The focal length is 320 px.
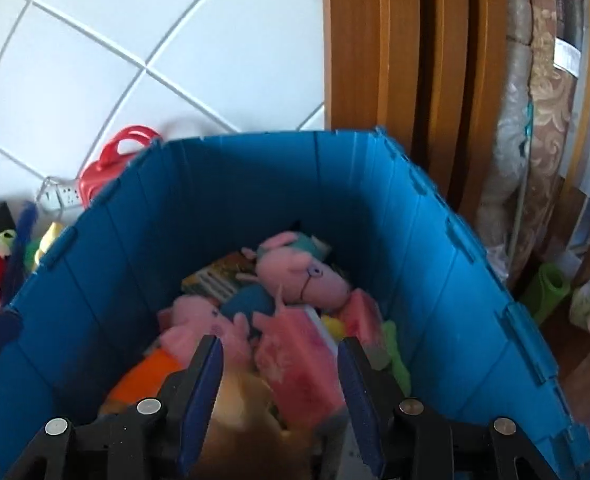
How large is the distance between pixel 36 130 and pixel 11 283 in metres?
0.418

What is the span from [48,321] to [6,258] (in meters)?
0.605

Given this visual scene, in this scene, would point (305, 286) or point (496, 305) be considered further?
point (305, 286)

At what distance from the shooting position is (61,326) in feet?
0.775

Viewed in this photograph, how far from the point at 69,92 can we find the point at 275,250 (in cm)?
69.8

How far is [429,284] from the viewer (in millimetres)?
311

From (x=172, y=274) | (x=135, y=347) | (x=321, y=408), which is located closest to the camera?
(x=321, y=408)

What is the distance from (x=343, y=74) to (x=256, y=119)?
0.826 feet

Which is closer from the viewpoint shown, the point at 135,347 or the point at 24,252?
the point at 135,347

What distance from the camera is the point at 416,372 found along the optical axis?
0.310m

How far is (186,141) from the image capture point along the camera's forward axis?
1.761 feet

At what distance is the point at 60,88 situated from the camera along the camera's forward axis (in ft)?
1.994

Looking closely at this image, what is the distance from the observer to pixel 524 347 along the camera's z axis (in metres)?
0.167

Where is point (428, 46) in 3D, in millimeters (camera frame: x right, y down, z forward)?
(321, -464, 630)

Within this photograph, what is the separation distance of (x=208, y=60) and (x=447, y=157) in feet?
2.152

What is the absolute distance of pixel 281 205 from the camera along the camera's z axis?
59.6cm

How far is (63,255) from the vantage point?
10.08 inches

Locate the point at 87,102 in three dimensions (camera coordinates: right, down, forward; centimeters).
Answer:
(-52.4, -36.1, 65.3)

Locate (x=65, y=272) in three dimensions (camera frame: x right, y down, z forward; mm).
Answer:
(-220, 29, 254)

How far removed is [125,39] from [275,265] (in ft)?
2.187

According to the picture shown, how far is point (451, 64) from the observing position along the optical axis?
0.636 meters

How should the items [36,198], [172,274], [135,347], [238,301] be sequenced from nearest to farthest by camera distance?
1. [135,347]
2. [238,301]
3. [172,274]
4. [36,198]

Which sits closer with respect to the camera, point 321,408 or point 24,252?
point 321,408
